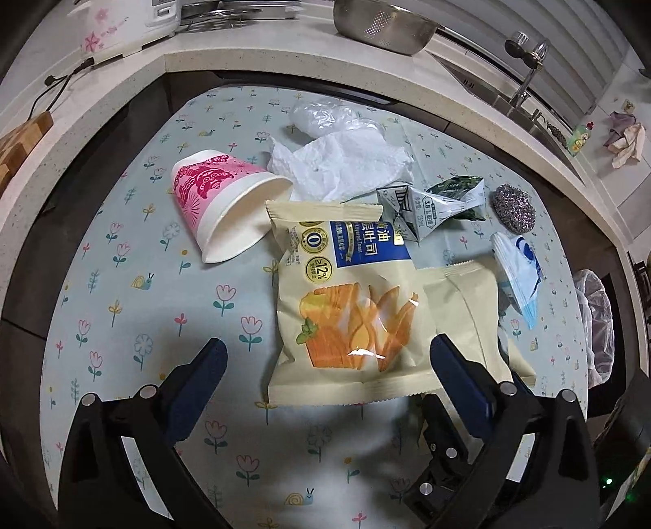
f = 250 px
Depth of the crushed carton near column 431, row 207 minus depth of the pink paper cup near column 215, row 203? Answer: 0.023 metres
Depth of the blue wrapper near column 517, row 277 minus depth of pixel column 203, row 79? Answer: -0.133 metres
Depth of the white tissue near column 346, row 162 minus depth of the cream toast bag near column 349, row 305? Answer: 0.089 metres
